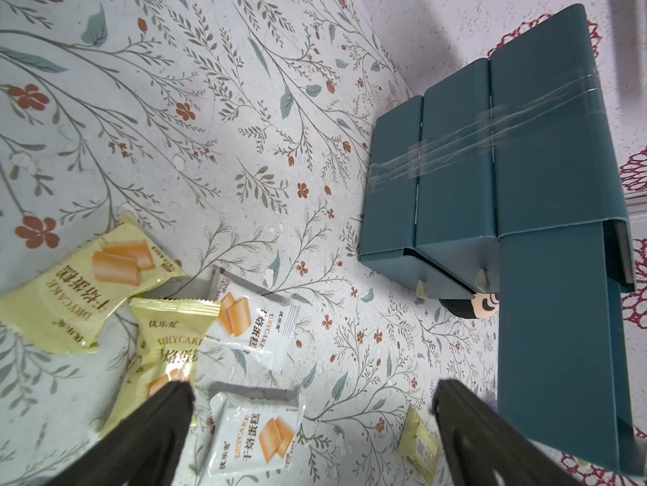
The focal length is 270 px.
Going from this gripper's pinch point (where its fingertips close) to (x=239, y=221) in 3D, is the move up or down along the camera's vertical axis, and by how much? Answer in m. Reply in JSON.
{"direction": "up", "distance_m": 0.067}

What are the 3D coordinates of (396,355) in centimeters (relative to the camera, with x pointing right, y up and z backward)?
(9.5, -13.9, -35.9)

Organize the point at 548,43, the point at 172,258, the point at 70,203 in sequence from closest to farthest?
the point at 70,203 < the point at 172,258 < the point at 548,43

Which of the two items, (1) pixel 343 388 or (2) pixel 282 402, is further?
(1) pixel 343 388

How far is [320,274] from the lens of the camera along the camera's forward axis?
0.951 feet

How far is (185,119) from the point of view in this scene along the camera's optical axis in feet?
0.71

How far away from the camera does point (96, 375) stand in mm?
162

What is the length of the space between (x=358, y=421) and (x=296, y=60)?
1.263 feet

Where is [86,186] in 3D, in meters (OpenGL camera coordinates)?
(-0.150, 0.033, -0.169)

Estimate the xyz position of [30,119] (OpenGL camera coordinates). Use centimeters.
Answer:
(-17.2, 6.8, -15.6)

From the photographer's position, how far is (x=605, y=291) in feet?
0.57

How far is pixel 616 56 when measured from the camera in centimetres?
44.3

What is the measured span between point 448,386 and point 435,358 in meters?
0.38

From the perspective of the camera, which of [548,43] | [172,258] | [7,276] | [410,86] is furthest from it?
[410,86]

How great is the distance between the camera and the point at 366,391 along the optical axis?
12.29 inches

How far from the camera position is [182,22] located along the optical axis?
0.735ft

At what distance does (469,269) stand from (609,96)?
19.38 inches

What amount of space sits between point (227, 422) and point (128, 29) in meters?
0.28

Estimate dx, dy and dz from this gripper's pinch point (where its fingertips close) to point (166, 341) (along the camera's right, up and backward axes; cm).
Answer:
(-9.3, -0.5, -6.6)

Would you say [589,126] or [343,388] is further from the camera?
[343,388]

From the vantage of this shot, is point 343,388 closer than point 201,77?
No

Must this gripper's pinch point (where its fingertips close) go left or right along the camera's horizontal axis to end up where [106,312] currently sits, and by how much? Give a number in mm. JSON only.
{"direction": "left", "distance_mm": 119}

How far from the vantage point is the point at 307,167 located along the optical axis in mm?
298

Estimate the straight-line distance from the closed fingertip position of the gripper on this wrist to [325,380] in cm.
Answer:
19.7

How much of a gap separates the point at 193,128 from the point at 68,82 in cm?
7.6

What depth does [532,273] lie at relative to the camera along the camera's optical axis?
0.20 meters

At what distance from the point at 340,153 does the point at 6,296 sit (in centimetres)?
30.4
